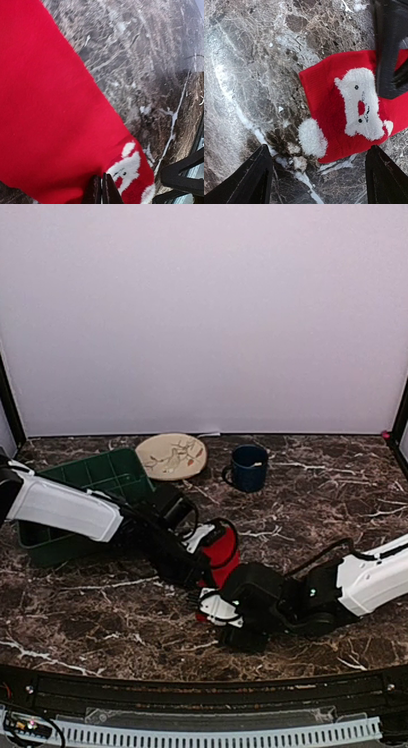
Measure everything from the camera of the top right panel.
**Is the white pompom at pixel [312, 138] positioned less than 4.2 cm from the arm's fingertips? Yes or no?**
yes

